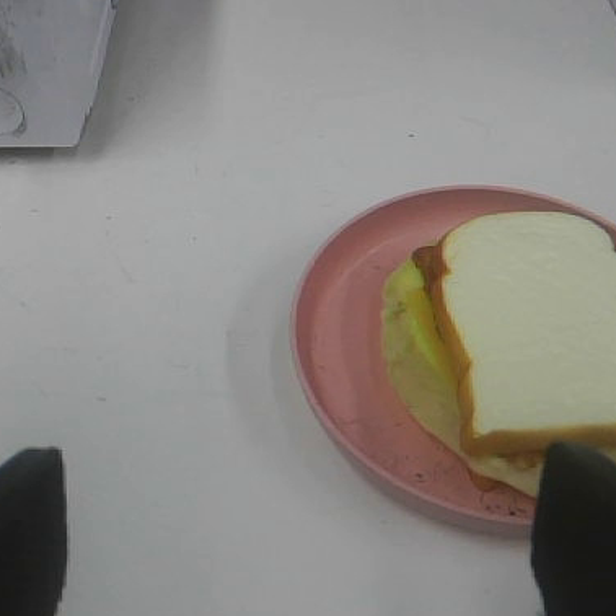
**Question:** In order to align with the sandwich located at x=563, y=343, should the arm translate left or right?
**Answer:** Right, no doubt.

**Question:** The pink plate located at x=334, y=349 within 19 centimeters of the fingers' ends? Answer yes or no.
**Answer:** No.

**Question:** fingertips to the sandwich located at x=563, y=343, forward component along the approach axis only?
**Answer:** Still 23.8 centimeters.

